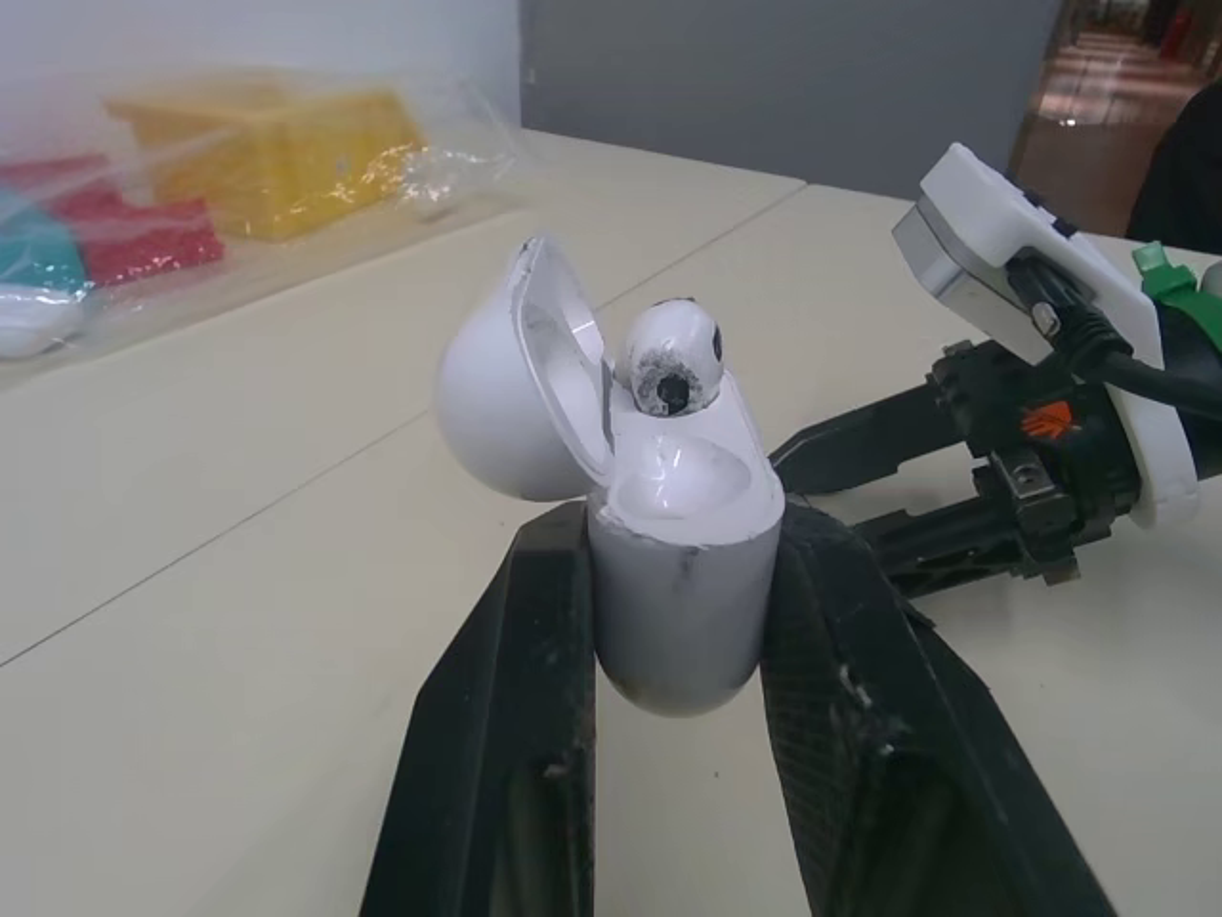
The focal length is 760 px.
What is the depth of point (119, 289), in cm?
40.6
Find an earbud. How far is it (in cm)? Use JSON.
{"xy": [673, 367], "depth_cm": 8.3}
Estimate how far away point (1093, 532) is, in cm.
18.6
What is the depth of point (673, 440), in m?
0.080
